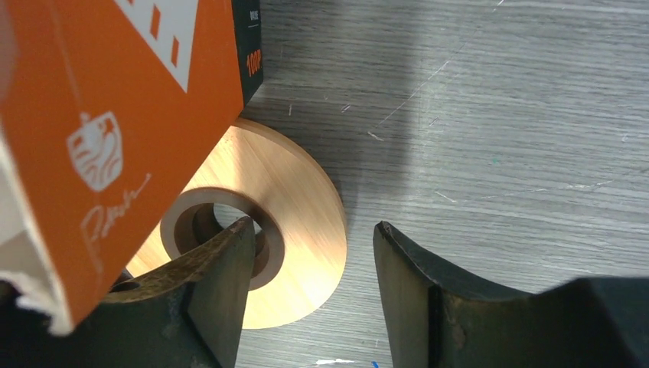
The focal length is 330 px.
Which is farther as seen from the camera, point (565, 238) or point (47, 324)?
point (565, 238)

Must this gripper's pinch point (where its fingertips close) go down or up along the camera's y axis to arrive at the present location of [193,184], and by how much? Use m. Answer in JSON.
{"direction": "up", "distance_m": 0.020}

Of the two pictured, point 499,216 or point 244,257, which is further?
point 499,216

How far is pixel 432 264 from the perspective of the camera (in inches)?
3.66

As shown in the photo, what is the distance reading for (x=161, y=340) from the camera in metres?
0.06

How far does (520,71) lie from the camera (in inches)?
5.27

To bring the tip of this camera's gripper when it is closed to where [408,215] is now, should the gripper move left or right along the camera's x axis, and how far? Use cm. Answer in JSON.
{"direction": "right", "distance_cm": 4.8}

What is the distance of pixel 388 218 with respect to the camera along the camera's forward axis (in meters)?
0.17

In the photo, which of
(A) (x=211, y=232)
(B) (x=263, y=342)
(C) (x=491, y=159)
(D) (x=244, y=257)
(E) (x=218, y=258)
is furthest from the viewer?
(B) (x=263, y=342)

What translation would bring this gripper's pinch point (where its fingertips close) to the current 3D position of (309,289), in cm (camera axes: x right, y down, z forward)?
(-0.2, 3.3, 1.7)

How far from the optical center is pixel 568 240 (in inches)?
6.60

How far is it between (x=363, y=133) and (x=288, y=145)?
0.125 ft

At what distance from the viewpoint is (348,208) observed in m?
0.17

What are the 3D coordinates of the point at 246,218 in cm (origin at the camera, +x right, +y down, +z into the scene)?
(-3.3, 1.3, 14.6)

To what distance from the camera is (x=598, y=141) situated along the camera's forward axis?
0.471 ft

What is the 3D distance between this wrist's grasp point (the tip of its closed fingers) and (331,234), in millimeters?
9

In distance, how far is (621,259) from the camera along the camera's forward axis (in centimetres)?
16.9

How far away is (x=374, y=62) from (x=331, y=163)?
5.0 centimetres

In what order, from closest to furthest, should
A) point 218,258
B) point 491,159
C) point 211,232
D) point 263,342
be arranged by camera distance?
point 218,258, point 491,159, point 211,232, point 263,342

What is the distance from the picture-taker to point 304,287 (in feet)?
0.55

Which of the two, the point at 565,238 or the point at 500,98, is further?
the point at 565,238

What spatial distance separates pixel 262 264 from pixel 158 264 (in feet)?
0.18

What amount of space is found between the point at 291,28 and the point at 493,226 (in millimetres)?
135

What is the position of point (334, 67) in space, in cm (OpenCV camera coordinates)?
(0.6, -5.1, 14.1)

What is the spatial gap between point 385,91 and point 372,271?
4.00 inches

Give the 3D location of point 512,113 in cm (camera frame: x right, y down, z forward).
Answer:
(8.3, -3.2, 14.2)

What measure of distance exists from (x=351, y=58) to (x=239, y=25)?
0.163ft
